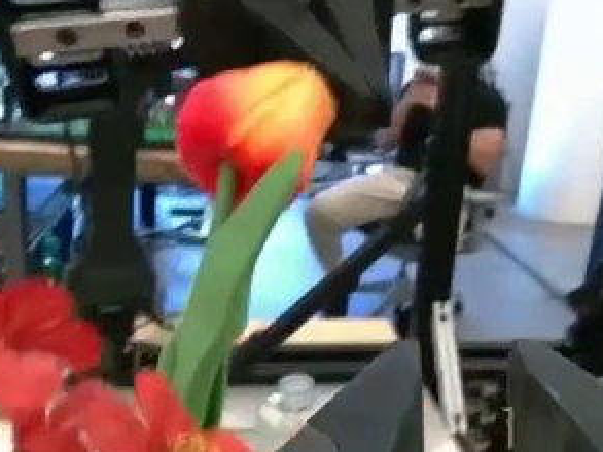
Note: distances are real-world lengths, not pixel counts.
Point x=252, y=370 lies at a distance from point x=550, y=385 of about 28.2 in.
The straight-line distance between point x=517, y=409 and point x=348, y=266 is 26.2 in.
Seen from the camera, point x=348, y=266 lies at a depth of 29.7 in.
